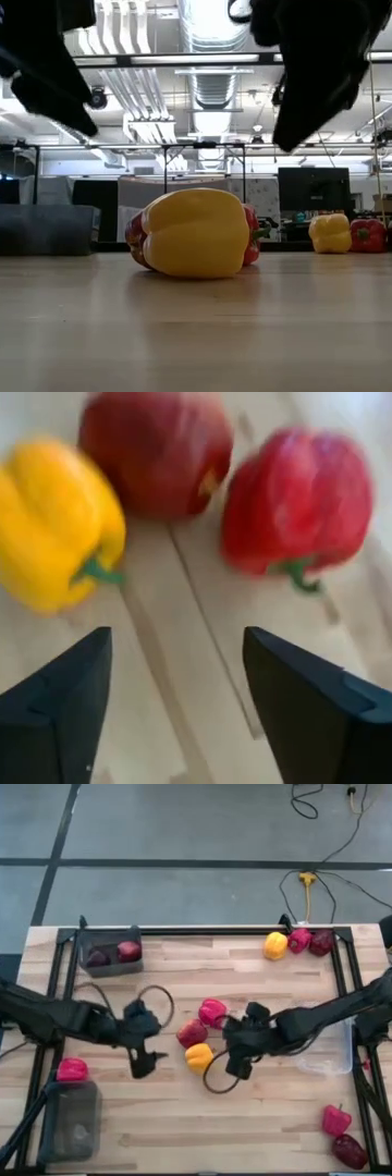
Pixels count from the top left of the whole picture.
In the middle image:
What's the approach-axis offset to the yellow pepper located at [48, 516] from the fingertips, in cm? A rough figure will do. 6 cm.
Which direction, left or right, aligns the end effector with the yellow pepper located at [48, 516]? Left.
